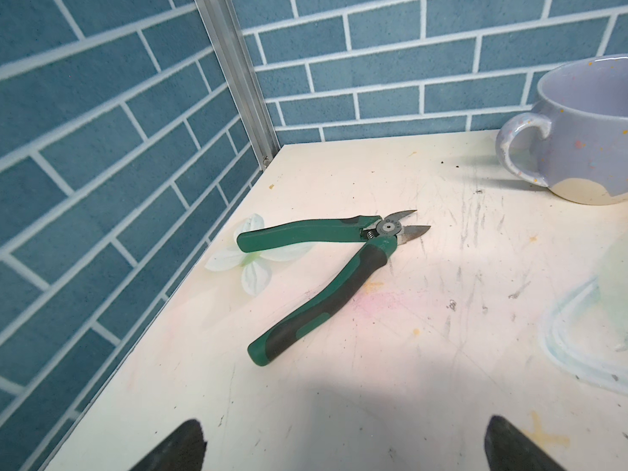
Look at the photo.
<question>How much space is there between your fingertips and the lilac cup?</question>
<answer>Close to 24.0 centimeters.</answer>
